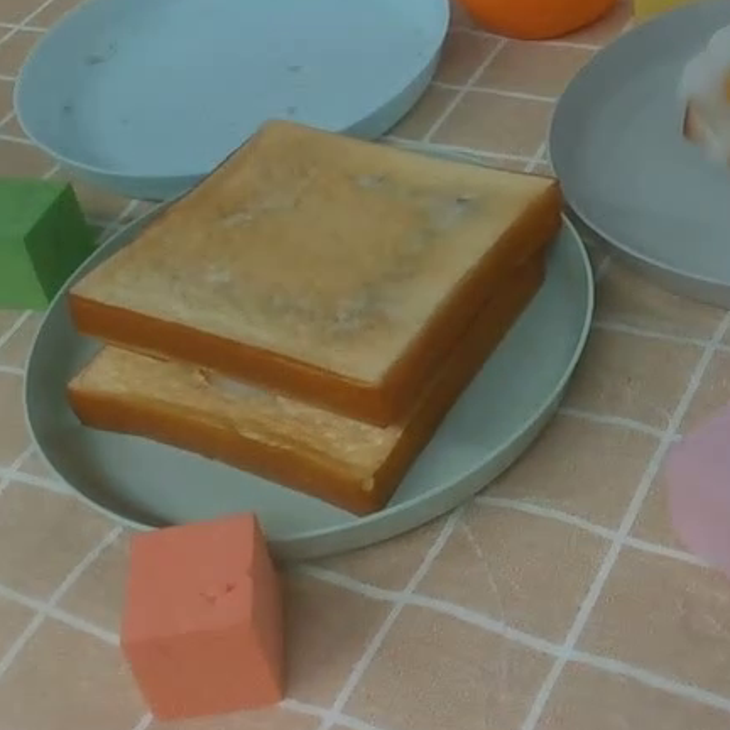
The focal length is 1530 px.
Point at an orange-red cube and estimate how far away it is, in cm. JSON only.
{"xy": [207, 607], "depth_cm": 39.8}
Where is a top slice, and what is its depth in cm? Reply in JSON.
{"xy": [303, 277], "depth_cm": 47.9}
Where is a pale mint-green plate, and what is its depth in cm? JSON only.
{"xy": [146, 480], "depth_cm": 48.5}
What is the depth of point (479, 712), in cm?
39.7
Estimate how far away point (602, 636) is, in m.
0.409
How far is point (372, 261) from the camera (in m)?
0.480
